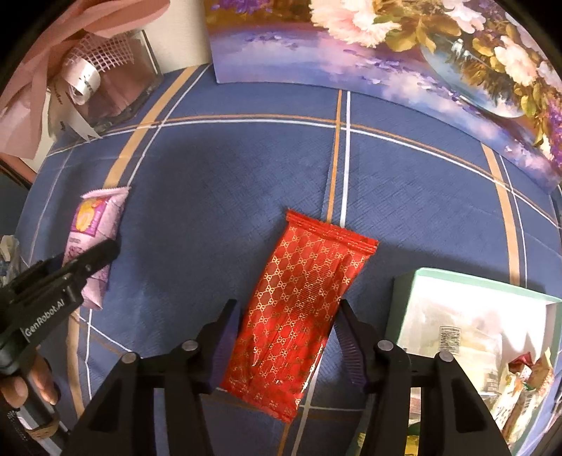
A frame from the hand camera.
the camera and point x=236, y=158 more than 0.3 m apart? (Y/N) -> N
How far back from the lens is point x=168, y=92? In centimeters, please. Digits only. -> 21
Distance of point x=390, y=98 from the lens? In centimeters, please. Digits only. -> 18
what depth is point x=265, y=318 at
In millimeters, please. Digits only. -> 107
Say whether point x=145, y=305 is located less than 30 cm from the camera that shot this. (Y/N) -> Y
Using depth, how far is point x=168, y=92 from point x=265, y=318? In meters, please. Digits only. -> 0.31
